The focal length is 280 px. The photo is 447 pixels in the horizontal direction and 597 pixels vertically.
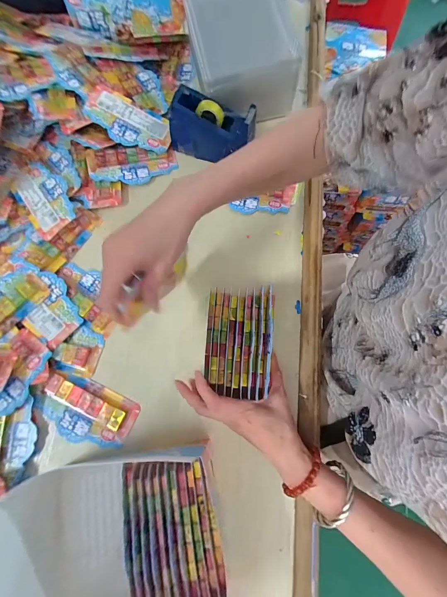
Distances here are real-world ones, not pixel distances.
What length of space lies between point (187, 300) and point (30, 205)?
0.296m

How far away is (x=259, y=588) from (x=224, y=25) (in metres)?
0.885

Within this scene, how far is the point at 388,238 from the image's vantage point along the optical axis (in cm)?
29.6

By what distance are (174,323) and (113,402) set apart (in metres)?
0.138

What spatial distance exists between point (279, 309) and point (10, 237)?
1.436 ft

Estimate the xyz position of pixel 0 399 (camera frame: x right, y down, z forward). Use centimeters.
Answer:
(-29.6, 13.3, 37.5)

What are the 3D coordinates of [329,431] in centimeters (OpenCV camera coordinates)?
(14.2, 17.8, 38.0)

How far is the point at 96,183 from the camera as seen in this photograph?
46.5cm

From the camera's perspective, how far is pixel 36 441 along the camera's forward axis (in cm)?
37.8

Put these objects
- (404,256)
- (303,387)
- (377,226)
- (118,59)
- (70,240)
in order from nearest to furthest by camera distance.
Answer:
(404,256) → (303,387) → (70,240) → (118,59) → (377,226)

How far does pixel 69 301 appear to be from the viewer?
423mm

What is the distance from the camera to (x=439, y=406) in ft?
0.600

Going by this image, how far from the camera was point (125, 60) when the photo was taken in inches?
20.20

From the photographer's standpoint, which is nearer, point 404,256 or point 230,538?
point 404,256

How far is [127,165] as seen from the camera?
0.478m

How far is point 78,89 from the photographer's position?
0.487m

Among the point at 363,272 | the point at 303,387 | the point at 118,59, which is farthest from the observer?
the point at 118,59

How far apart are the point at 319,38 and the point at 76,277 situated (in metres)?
0.654

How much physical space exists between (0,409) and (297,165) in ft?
1.563

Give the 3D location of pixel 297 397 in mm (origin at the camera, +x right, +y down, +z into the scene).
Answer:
(98, 131, 373)

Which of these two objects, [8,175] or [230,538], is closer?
[230,538]

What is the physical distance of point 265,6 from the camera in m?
0.535
